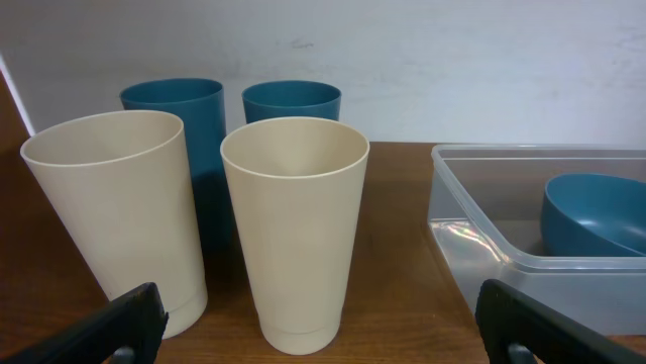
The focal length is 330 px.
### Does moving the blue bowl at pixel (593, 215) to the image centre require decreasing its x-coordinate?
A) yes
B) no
A)

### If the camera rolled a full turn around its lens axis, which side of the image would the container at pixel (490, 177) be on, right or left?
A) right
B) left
A)

